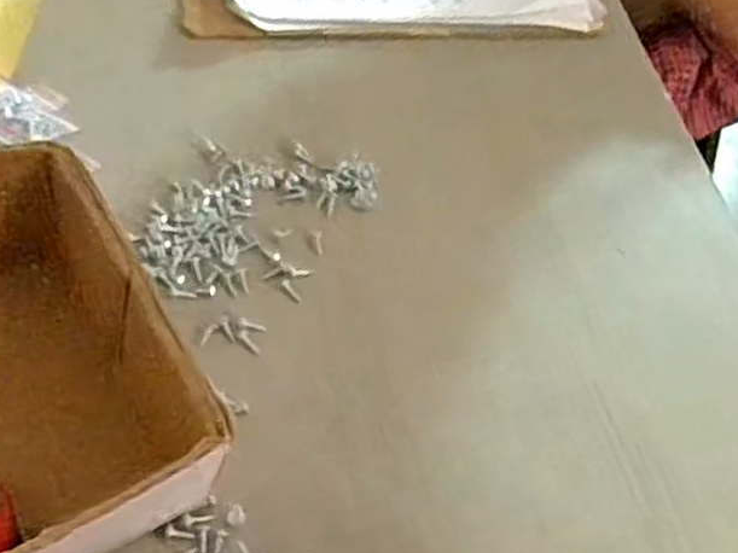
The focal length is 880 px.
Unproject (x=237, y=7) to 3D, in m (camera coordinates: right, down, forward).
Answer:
(-0.096, -0.193, 0.632)

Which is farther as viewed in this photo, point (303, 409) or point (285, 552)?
point (303, 409)

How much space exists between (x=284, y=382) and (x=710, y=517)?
0.222 metres

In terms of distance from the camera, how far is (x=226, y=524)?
0.405 metres

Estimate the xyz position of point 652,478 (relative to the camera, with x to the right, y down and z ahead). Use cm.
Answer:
(14.2, 10.2, 44.7)

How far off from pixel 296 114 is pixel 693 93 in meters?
0.603

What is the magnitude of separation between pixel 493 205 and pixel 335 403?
0.560 ft

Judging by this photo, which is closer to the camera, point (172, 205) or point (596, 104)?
point (172, 205)

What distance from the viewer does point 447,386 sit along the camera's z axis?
1.521ft

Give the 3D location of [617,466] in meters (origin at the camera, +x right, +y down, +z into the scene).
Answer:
(0.125, 0.096, 0.447)

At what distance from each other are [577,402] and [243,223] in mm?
217

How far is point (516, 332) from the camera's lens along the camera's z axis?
491 millimetres

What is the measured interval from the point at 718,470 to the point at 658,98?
295mm

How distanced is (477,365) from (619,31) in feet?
1.135

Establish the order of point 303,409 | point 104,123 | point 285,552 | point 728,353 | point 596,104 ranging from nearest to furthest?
1. point 285,552
2. point 303,409
3. point 728,353
4. point 104,123
5. point 596,104

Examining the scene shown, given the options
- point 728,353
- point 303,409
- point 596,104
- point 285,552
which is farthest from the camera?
point 596,104

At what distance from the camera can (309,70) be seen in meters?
0.590

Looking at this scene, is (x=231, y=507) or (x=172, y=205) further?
(x=172, y=205)

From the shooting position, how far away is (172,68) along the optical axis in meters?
0.599

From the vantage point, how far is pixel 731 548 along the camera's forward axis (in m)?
0.430

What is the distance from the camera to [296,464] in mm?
430

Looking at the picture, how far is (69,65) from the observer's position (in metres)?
0.592

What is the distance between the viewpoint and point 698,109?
1031mm
